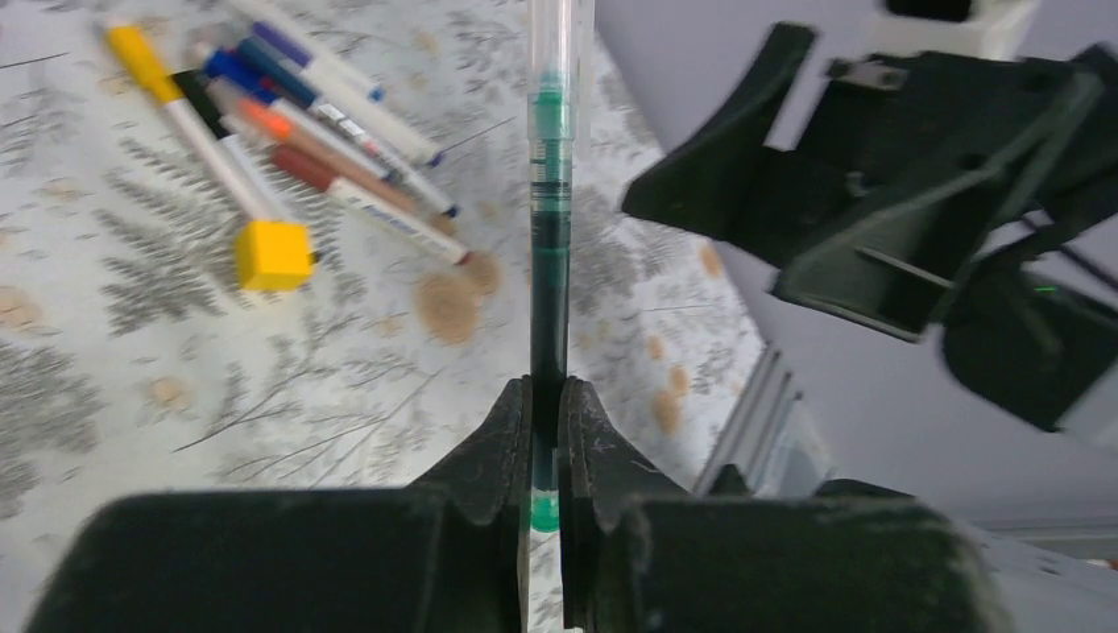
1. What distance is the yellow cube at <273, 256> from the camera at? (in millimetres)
Approximately 252 millimeters.
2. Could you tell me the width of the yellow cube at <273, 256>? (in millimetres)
It measures about 34 millimeters.
